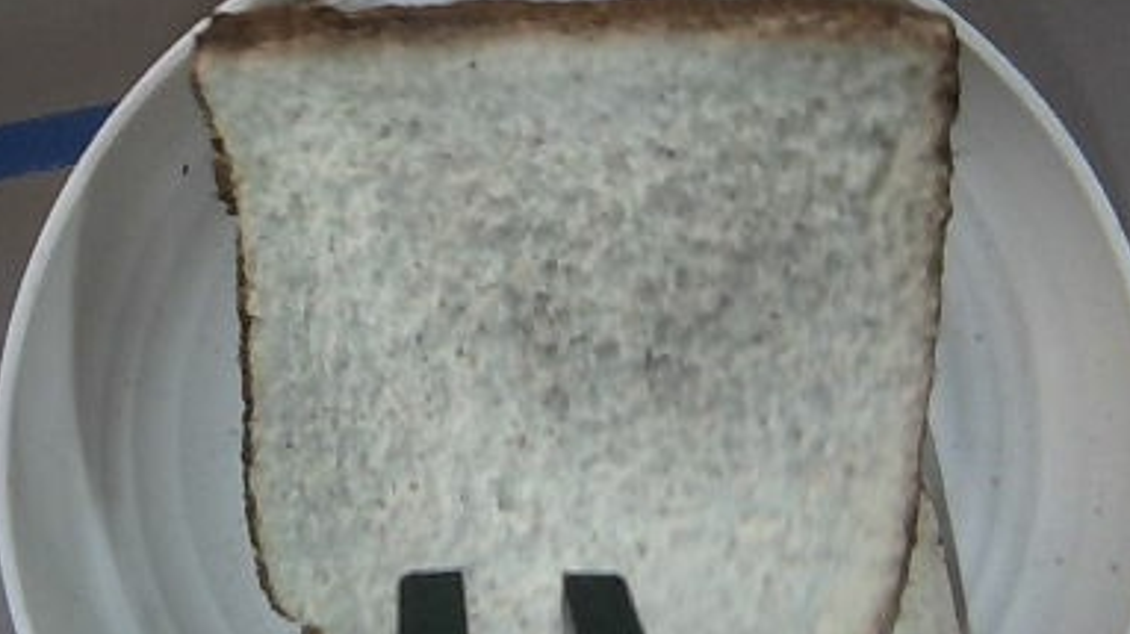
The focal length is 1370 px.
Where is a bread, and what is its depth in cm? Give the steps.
Pixel: (591, 266)
Endpoints: (249, 423), (924, 411)
Size in the image = √((924 - 249)² + (423 - 411)²) = 675 px
True size ≈ 10.3 cm
Depth = focal length × true size / size in the image = 1370 × 10.3 / 675 = 20.9 cm
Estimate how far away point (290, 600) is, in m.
0.212
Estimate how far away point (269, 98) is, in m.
0.199
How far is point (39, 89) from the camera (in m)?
0.254
